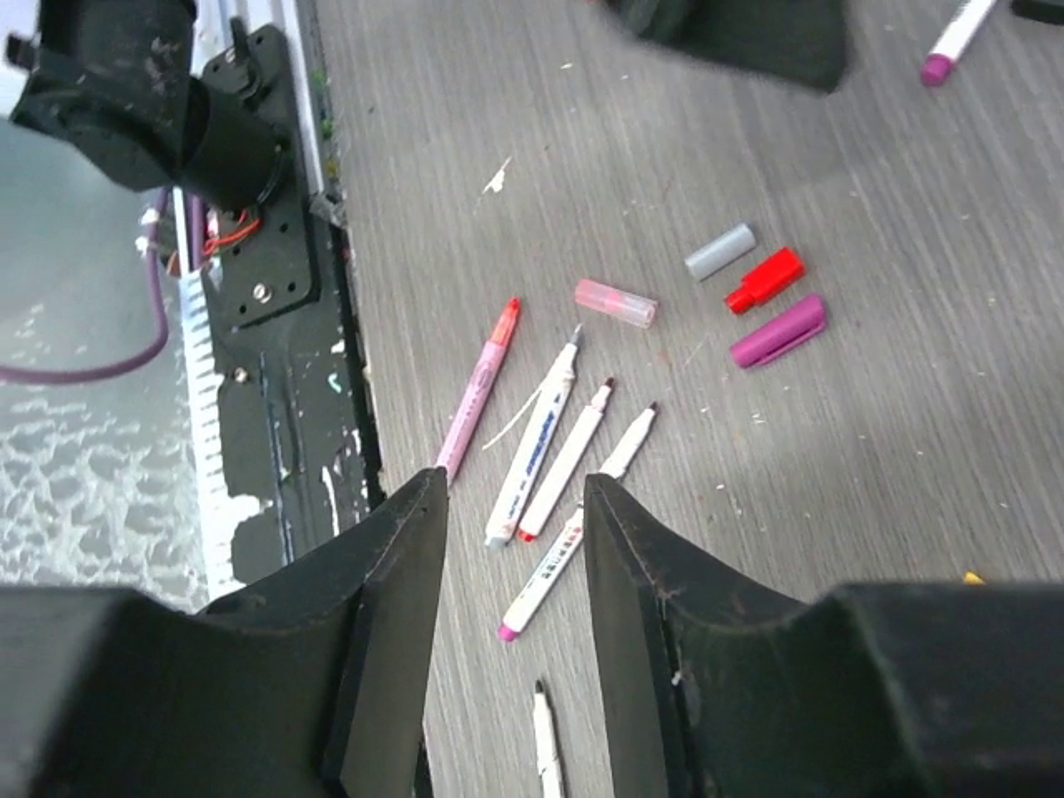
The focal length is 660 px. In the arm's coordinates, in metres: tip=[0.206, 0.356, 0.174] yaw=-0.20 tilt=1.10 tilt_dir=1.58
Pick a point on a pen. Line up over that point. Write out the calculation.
Pen: pixel (474, 398)
Going straight down, the gripper lands at: (650, 506)
Offset right in the picture ≈ -0.086 m
Offset up in the picture ≈ 0.055 m
Picture right, in the arm's axes = (cos(yaw), sin(yaw)) = (cos(-0.20), sin(-0.20)) = (0.980, -0.199)
Picture up, in the arm's axes = (-sin(yaw), cos(yaw)) = (0.199, 0.980)
Move = offset right × picture right + offset up × picture up = -0.086 × (0.980, -0.199) + 0.055 × (0.199, 0.980) = (-0.073, 0.071) m
Target = tip + move = (0.206, 0.356) + (-0.073, 0.071) = (0.133, 0.427) m
Length of the move = √((-0.073)² + 0.071²) = 0.102 m
Already lined up (within 0.02 m)? 0.102 ≥ 0.02, so no
